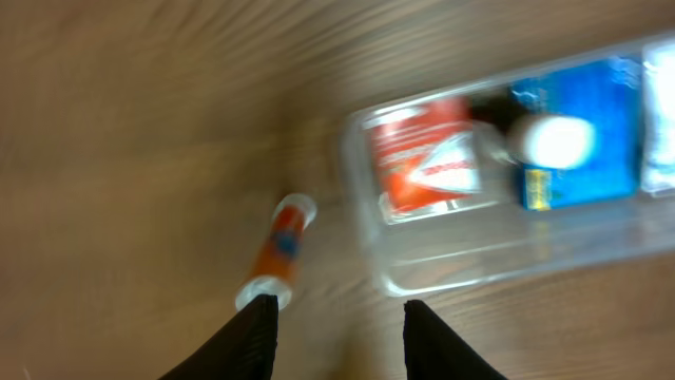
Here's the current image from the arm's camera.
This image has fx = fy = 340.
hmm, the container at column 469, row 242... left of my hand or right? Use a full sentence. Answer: The container at column 469, row 242 lies to the gripper's right.
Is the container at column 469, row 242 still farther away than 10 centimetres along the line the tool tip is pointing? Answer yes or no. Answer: Yes.
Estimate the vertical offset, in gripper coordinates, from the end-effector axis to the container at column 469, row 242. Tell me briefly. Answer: You'd move 11.9 centimetres down.
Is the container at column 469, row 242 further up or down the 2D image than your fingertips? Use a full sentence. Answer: The container at column 469, row 242 is further up in the 2D image.
